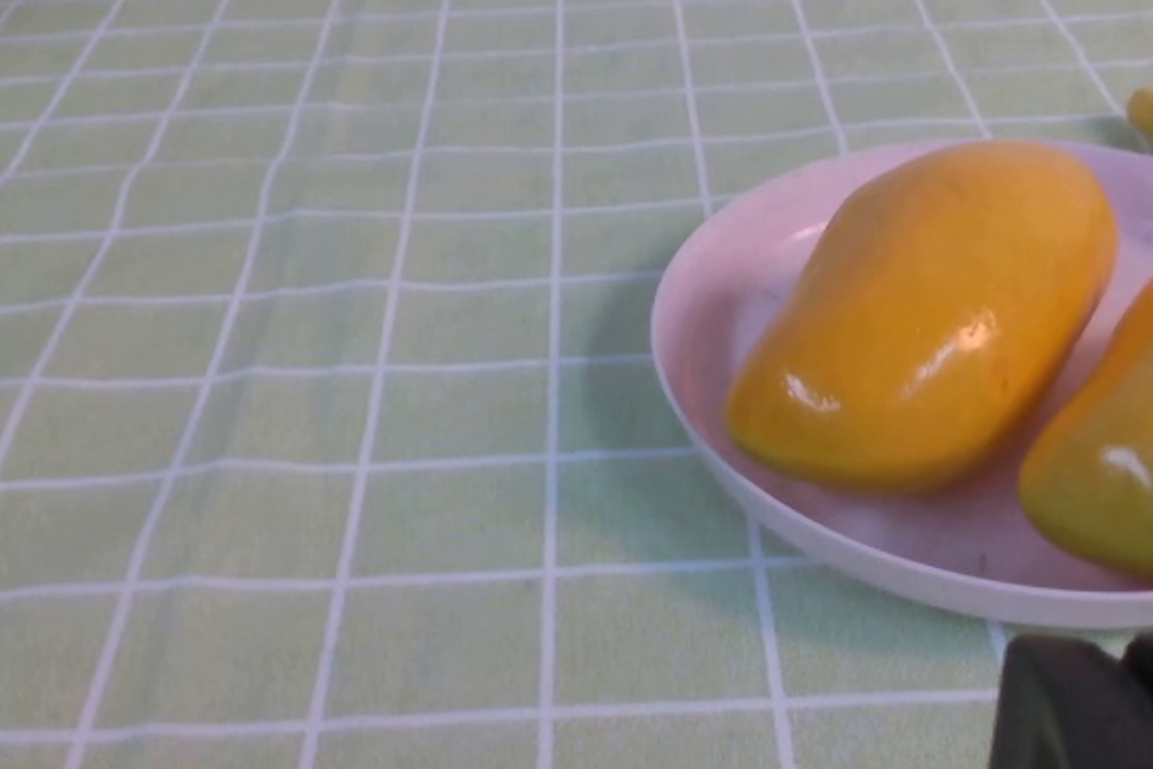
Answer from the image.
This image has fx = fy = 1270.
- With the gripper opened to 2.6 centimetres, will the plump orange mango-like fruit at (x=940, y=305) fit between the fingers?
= no
